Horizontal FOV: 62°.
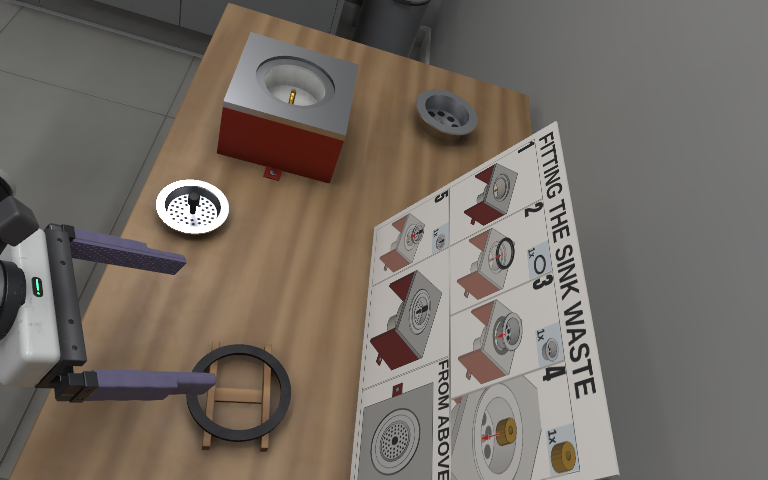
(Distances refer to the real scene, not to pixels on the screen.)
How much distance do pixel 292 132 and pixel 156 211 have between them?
21.1 cm

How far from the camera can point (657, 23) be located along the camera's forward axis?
0.885 m

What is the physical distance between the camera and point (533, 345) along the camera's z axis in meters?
0.606

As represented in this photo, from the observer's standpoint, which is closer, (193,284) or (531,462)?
(531,462)

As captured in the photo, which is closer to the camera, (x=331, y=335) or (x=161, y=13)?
(x=331, y=335)

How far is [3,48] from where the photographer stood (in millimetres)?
2097

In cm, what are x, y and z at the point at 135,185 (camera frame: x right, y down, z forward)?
(-74.5, -16.3, 191.2)

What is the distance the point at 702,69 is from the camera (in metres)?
0.756

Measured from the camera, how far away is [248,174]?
921mm

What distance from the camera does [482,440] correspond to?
590mm

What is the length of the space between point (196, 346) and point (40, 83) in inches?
67.13

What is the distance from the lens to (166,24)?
2.262 meters

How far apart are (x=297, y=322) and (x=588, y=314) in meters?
0.365

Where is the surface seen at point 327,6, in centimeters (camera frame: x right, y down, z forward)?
(-18.5, -76.5, 209.0)

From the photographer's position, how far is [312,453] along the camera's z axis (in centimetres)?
69.8

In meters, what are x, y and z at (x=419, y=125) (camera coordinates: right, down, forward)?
(0.062, -0.199, 1.106)

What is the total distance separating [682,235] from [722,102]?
152 millimetres

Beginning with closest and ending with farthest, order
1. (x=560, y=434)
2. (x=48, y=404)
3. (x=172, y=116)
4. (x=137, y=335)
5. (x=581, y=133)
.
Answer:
(x=560, y=434), (x=48, y=404), (x=137, y=335), (x=581, y=133), (x=172, y=116)

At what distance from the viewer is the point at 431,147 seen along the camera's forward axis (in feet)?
3.539

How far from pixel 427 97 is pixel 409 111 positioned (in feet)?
0.132

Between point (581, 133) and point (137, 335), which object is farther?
point (581, 133)

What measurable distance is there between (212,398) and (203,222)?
252 mm

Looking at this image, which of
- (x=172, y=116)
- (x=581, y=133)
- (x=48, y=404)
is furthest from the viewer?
(x=172, y=116)
